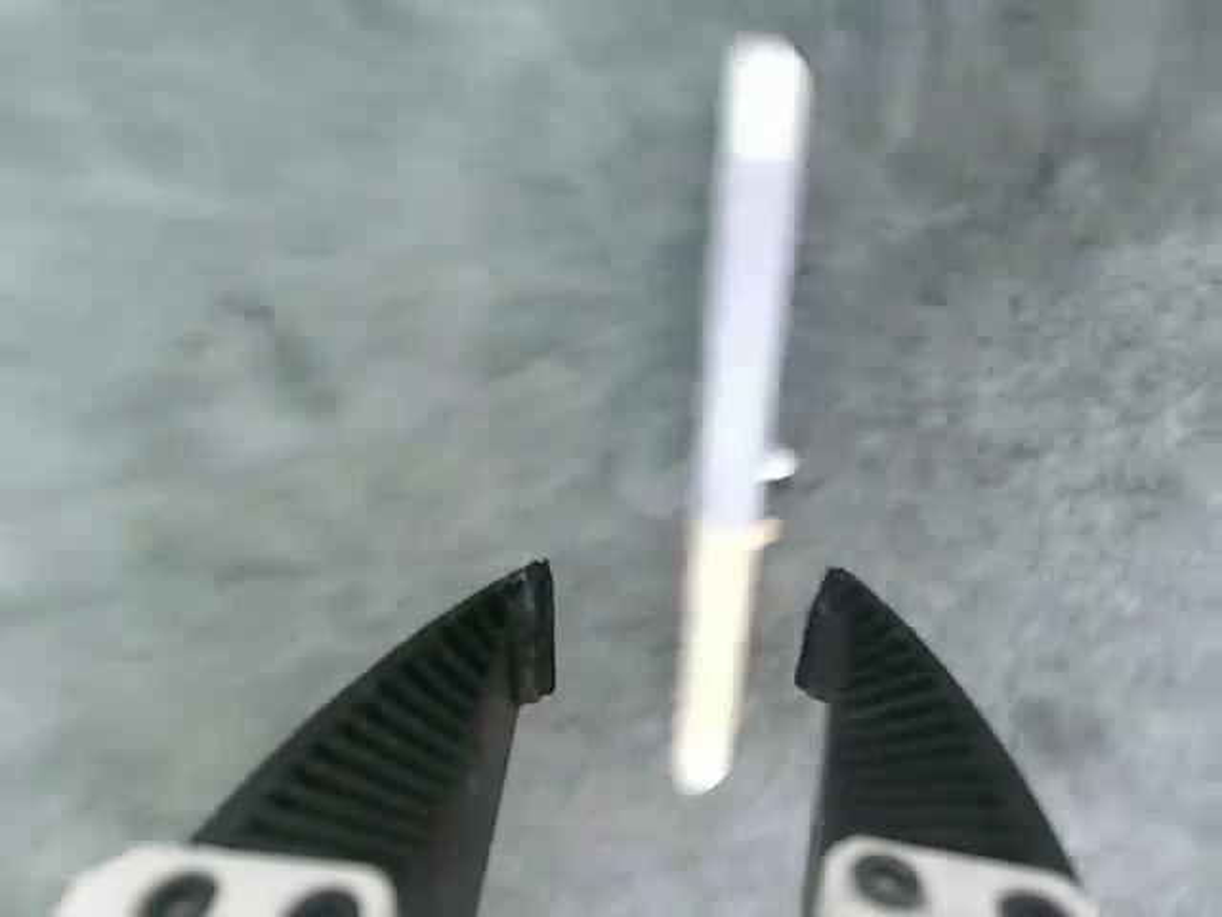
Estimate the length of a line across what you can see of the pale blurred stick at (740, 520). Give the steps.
True size ~ 14.1 cm
Edge pixels: (721, 781), (776, 38)
Size in the image = sqrt((776 - 721)**2 + (781 - 38)**2) = 745 px
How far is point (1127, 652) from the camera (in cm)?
16.9
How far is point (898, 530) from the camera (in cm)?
15.9
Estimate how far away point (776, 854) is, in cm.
19.3
